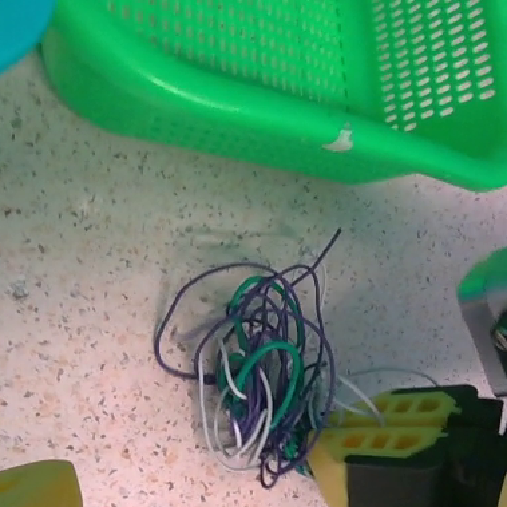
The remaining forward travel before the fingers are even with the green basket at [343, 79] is 30cm.
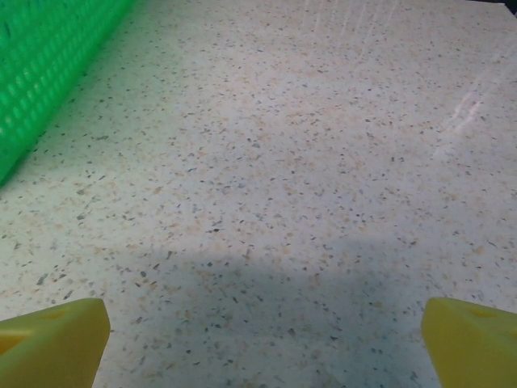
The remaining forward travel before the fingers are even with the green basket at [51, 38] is 14cm.
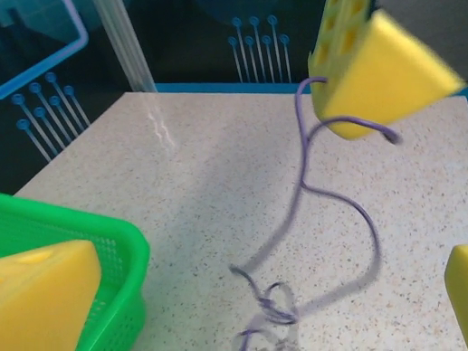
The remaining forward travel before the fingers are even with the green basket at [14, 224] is 25cm.
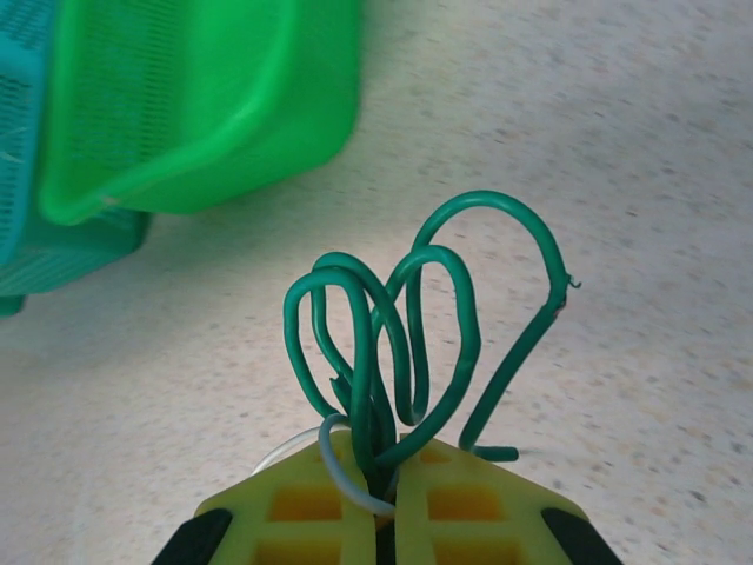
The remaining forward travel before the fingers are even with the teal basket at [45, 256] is 27cm.
